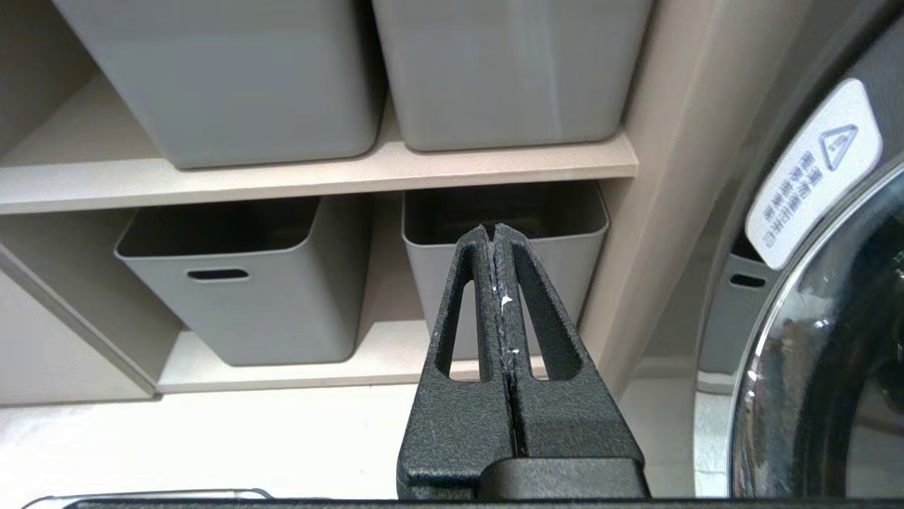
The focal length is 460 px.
At full length, the white tag near (833, 153) measures close to 9.0 cm.
The camera sees the white tag near (833, 153) at a depth of 21.1 cm.
